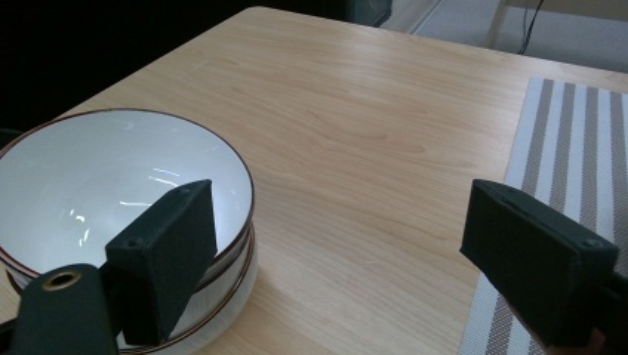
What distance is point [153, 79] from the camera at? Answer in a sentence. It's roughly 452 millimeters from the lens.
How far from the camera would you say point [514, 210] is? Tell me briefly. Approximately 76 millimeters.
Give the depth of the top bowl at [111, 184] relative to the camera. Tell me briefly. Estimated at 179 millimeters.
does point [458, 122] exceed 500 millimeters in distance from the camera No
Okay, how far behind point [125, 315] does point [154, 96] sit? Tell me briefly. Roughly 356 millimeters.
What's the distance from my viewpoint to point [264, 127]? Tell me briefly. Close to 365 millimeters.
Now find how far point [125, 315] is from the top bowl at [111, 184]. Tell me briefly. Approximately 138 millimeters.
